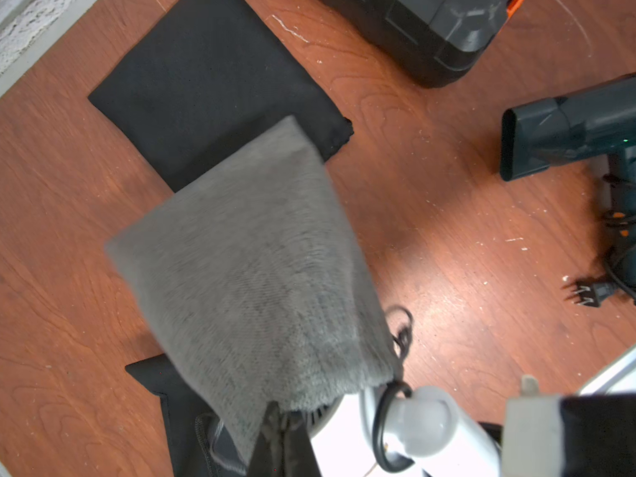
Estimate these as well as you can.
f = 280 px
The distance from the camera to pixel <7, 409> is 31.0 centimetres.
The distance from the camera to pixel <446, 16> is 27.6 centimetres.
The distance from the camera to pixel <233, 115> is 32.9 centimetres.
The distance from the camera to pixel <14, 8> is 30.1 centimetres.
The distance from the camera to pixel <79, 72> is 32.6 centimetres.
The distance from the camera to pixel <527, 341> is 36.2 centimetres.
